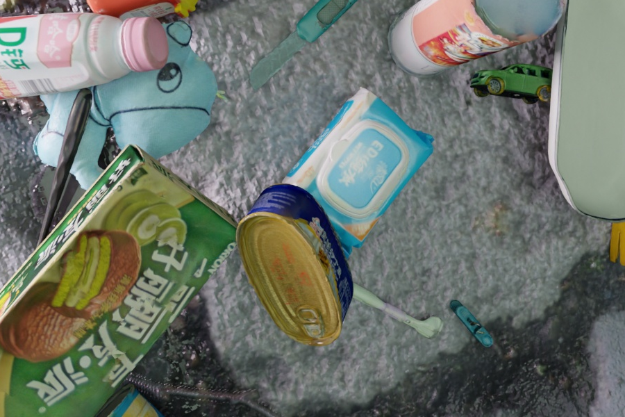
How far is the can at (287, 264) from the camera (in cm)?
55.6
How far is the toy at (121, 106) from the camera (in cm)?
55.2
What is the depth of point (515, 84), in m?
0.605
